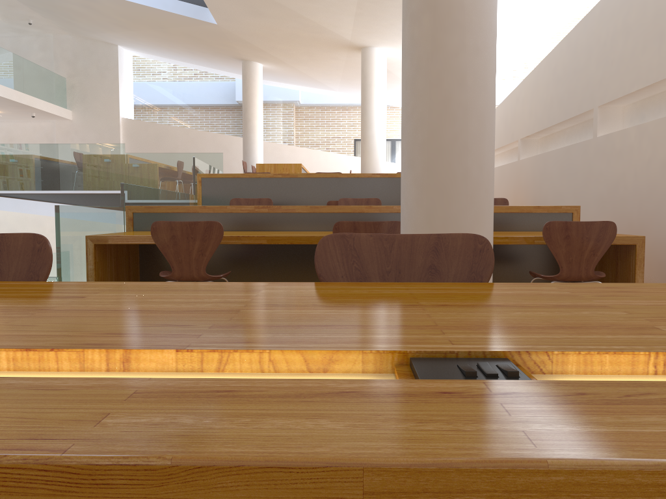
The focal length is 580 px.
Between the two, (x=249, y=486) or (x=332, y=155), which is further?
(x=332, y=155)

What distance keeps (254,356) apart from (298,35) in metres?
9.50

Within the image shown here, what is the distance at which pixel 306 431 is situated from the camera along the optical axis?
1.10 feet

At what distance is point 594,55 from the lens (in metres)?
5.01

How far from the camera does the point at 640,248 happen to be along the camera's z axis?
3.25 m

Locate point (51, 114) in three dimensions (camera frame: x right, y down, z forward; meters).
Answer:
(-6.34, -3.03, 12.96)

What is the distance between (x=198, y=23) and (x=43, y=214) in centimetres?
406

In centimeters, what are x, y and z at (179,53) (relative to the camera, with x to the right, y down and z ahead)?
(-341, -437, 1285)

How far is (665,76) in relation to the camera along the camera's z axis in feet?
12.8

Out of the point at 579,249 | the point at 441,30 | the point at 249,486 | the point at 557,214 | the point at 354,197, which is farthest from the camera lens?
the point at 354,197

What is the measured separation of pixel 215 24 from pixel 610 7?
6410mm

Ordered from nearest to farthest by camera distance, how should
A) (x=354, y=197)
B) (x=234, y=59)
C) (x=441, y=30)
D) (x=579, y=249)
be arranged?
(x=441, y=30) → (x=579, y=249) → (x=354, y=197) → (x=234, y=59)

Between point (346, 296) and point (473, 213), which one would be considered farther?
point (473, 213)

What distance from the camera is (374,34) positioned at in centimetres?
873

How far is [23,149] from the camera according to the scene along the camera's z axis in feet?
31.0

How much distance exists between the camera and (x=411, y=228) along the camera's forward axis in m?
2.60

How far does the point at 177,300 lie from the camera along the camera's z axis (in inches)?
32.9

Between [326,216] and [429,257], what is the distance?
2813 millimetres

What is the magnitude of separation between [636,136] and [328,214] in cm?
238

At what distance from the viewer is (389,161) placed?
1400 cm

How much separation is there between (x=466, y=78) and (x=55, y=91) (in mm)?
13074

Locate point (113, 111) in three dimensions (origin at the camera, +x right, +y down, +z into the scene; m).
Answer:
(-5.22, -3.28, 13.71)
